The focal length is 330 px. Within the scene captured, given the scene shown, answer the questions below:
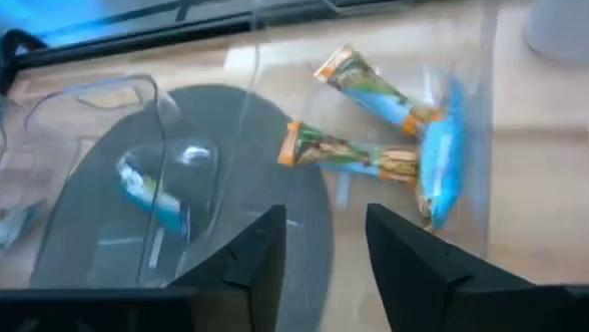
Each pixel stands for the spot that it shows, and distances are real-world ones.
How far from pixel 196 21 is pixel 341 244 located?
1.141ft

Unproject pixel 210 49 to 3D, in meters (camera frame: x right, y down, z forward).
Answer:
(-0.107, -0.149, 0.422)

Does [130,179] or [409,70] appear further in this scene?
[130,179]

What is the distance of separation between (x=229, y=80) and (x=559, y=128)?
0.32 m

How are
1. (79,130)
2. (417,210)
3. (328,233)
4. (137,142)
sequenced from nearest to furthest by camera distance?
(417,210) < (328,233) < (137,142) < (79,130)

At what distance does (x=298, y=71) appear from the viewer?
0.36m

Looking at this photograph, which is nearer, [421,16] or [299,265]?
[299,265]

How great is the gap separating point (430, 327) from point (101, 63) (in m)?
0.58

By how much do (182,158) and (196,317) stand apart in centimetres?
35.5

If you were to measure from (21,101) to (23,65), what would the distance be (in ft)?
0.26

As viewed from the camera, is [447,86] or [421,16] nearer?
[447,86]

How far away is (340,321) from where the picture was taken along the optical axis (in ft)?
0.83

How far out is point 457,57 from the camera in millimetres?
292

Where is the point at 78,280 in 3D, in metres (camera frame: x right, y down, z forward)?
(-0.241, 0.128, 0.367)

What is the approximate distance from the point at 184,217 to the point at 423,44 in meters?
0.28

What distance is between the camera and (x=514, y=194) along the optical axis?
23.8 cm

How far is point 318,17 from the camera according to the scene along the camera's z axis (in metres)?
0.37

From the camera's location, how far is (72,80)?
52.1 centimetres

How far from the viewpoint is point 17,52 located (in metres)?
0.59

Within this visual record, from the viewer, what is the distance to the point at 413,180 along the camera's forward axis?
0.821ft

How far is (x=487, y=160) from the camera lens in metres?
0.25

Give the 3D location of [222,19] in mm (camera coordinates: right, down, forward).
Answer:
(-90, -186, 416)

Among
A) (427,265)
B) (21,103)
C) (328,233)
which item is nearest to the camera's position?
(427,265)
